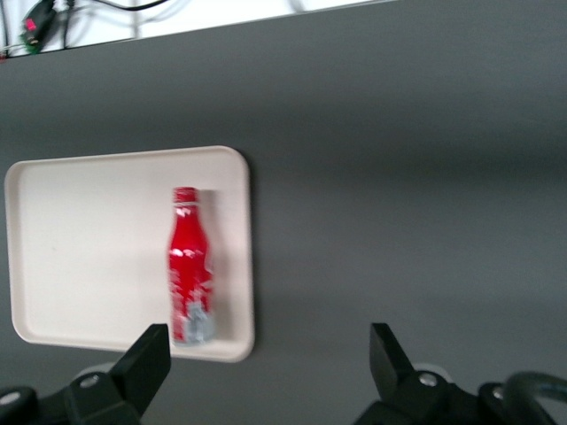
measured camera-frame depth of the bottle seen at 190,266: 406 mm
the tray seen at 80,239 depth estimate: 488 mm
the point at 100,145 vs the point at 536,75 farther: the point at 100,145
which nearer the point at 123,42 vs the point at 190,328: the point at 190,328
